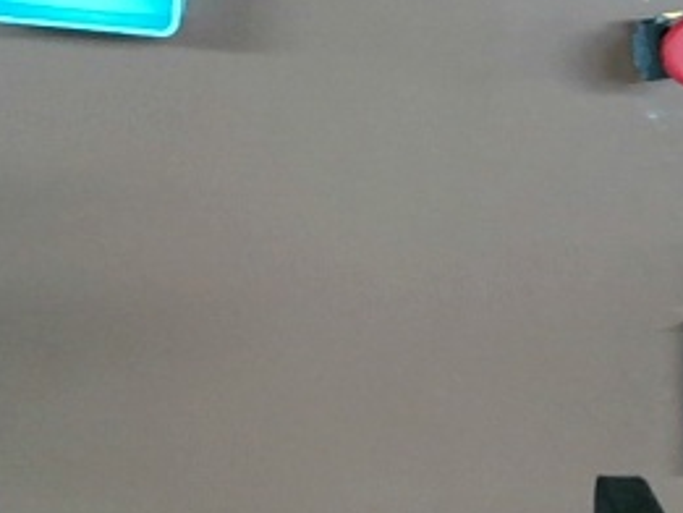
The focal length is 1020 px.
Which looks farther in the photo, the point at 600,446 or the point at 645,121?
the point at 600,446

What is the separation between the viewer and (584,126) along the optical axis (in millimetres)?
619

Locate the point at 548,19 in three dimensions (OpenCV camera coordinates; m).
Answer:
(0.126, -0.144, 0.603)

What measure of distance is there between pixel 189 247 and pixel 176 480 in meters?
0.151

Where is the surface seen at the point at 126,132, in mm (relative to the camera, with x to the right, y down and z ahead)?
(-130, -76, 615)

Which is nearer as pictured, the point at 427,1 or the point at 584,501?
the point at 427,1

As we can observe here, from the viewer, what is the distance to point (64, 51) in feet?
1.977

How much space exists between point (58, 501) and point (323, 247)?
23.4 centimetres

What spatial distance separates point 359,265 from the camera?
63.8 centimetres

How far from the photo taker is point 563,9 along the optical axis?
601 mm

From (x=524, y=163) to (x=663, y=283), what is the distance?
119 mm

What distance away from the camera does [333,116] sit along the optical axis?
2.018 feet

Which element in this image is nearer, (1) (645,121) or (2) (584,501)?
(1) (645,121)

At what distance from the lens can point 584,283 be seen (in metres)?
0.643

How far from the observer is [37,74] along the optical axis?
606mm

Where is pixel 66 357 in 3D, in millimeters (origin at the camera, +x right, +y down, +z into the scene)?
(-171, 61, 648)

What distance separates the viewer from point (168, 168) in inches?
24.45

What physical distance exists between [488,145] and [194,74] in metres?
0.184

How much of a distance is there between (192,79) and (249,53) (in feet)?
0.126

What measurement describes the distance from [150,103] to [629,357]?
0.340 m

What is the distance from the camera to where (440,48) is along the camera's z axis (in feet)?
1.988
